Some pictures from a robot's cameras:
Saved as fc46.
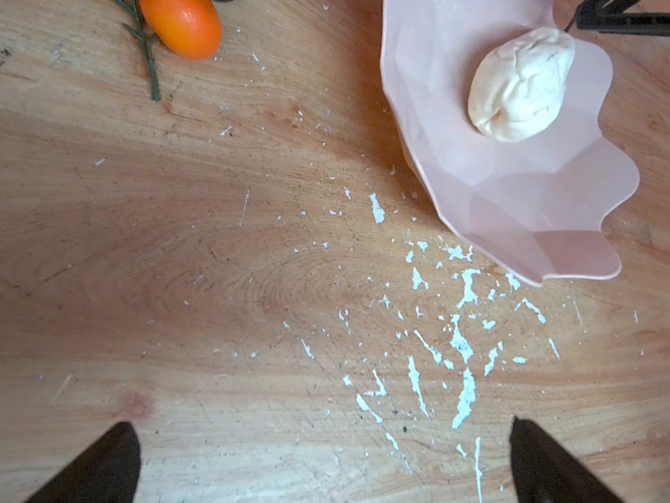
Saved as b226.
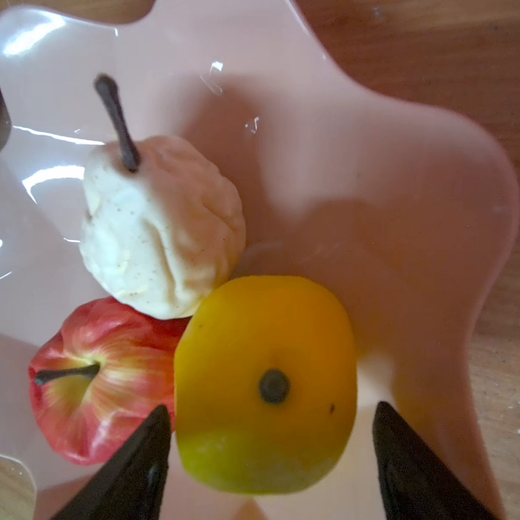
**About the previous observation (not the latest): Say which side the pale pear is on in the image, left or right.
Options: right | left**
right

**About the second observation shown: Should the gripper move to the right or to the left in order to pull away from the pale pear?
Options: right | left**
right

